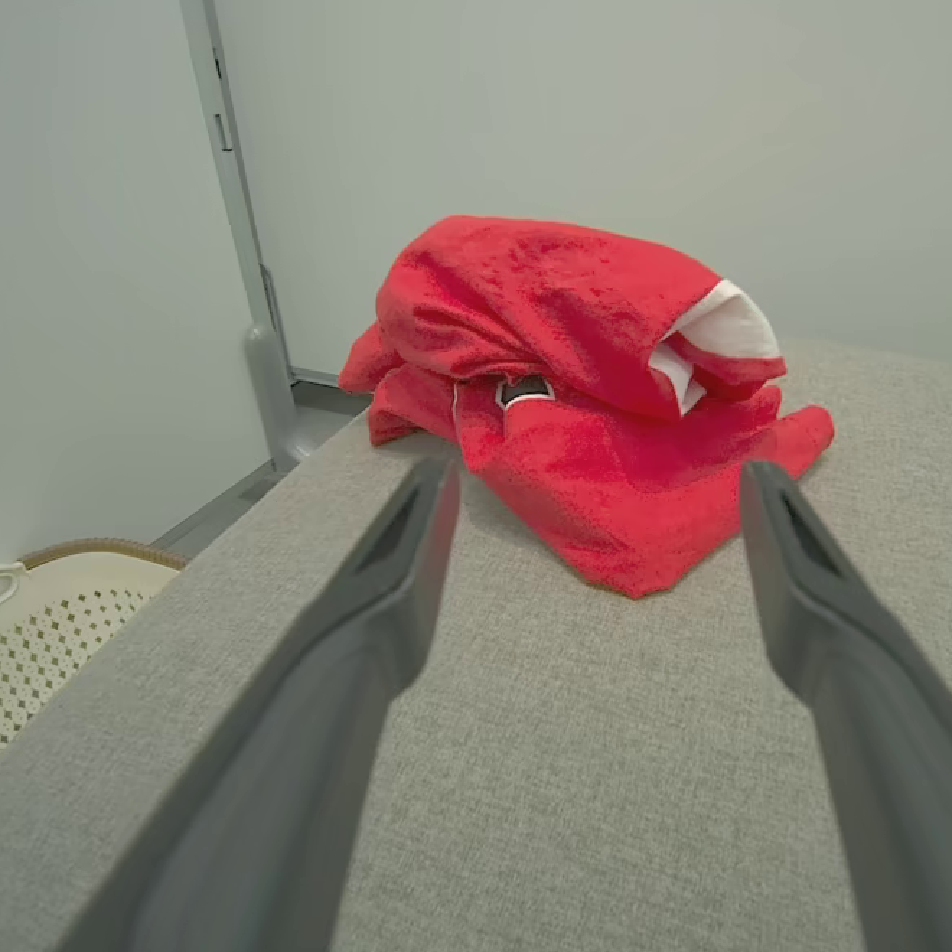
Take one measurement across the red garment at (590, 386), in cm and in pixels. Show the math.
Physical size ≈ 12.3 cm
Endpoints: (512, 509), (676, 252)
Apparent size = sqrt((676 - 512)^2 + (509 - 252)^2) = 305 px
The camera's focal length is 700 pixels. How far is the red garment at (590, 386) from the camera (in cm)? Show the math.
Distance from the camera = focal length * physical size / apparent size = 700 * 12.3 / 305 = 28.2 cm
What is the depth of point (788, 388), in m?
0.417
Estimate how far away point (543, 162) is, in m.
0.782
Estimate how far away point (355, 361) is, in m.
0.398
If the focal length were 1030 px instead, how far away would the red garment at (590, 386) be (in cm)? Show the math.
Distance from the camera = focal length * physical size / apparent size = 1030 * 12.3 / 305 = 41.5 cm
